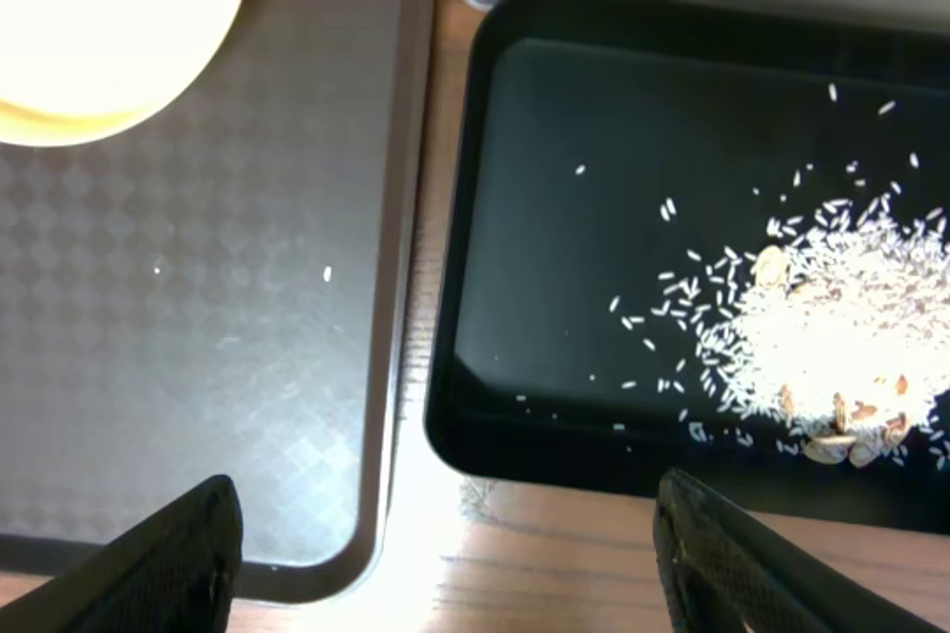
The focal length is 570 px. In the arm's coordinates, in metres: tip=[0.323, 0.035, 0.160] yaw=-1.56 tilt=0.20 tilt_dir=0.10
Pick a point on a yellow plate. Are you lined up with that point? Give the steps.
Yellow plate: pixel (37, 76)
Where the gripper would land: (445, 309)
Error right in the image ≈ -0.170 m
Error up in the image ≈ 0.097 m
Image right, in the arm's axes = (cos(yaw), sin(yaw)) = (cos(-1.56), sin(-1.56)) = (0.011, -1.000)
Image up, in the arm's axes = (-sin(yaw), cos(yaw)) = (1.000, 0.011)
Move = error right × image right + error up × image up = -0.170 × (0.011, -1.000) + 0.097 × (1.000, 0.011) = (0.095, 0.171) m
Goal = tip + move = (0.323, 0.035) + (0.095, 0.171) = (0.418, 0.206) m
Length of the move = √(0.095² + 0.171²) = 0.196 m
Lined up (within 0.02 m)? 0.196 ≥ 0.02, so no
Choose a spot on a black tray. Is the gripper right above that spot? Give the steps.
Black tray: pixel (665, 95)
Where the gripper would land: (445, 309)
Error right in the image ≈ 0.090 m
Error up in the image ≈ 0.089 m
Image right, in the arm's axes = (cos(yaw), sin(yaw)) = (cos(-1.56), sin(-1.56)) = (0.011, -1.000)
Image up, in the arm's axes = (-sin(yaw), cos(yaw)) = (1.000, 0.011)
Move = error right × image right + error up × image up = 0.090 × (0.011, -1.000) + 0.089 × (1.000, 0.011) = (0.090, -0.089) m
Goal = tip + move = (0.323, 0.035) + (0.090, -0.089) = (0.413, -0.054) m
Length of the move = √(0.090² + (-0.089)²) = 0.127 m
Lined up (within 0.02 m)? 0.127 ≥ 0.02, so no
